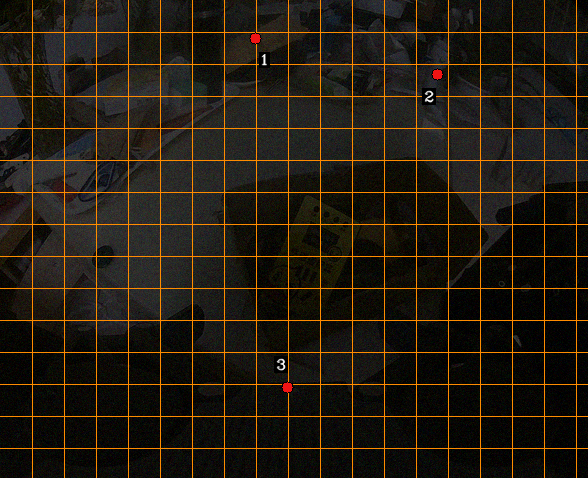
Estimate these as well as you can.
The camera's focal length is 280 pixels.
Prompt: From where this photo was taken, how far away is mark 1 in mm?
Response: Approximately 487 mm

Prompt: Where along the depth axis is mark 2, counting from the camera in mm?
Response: Approximately 519 mm

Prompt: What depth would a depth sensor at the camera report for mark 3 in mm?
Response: Approximately 62 mm

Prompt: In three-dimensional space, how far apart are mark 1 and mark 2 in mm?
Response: Approximately 455 mm

